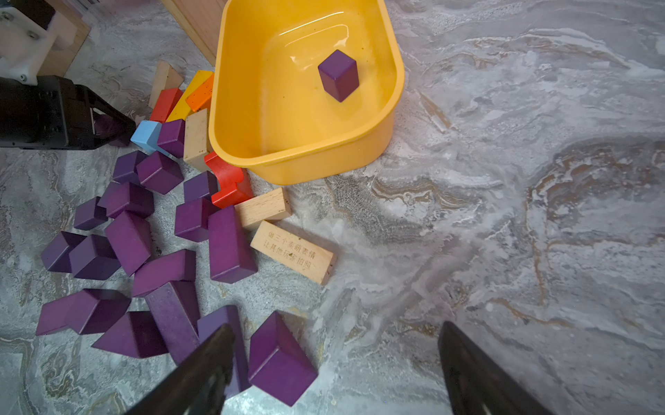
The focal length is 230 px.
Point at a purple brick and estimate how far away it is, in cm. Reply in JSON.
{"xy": [280, 359], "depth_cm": 16.1}
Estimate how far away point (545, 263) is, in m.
0.162
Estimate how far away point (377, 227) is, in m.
0.200
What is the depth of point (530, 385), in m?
0.143
